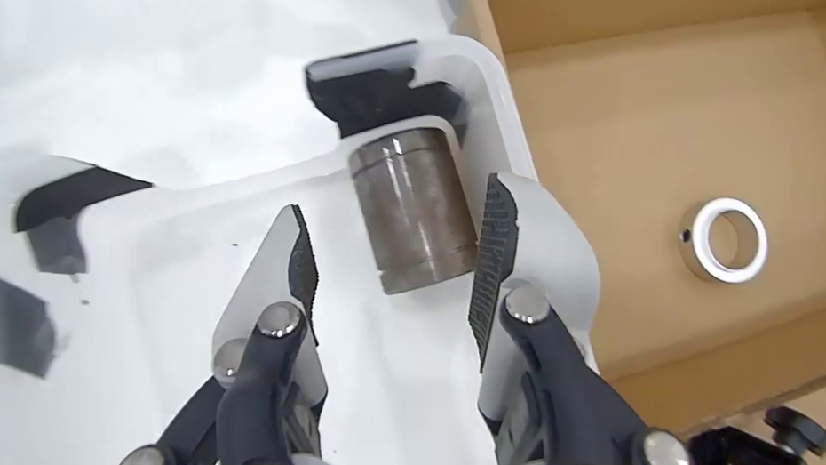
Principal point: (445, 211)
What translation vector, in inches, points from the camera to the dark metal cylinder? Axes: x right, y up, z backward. (-0.5, 0.4, -7.4)
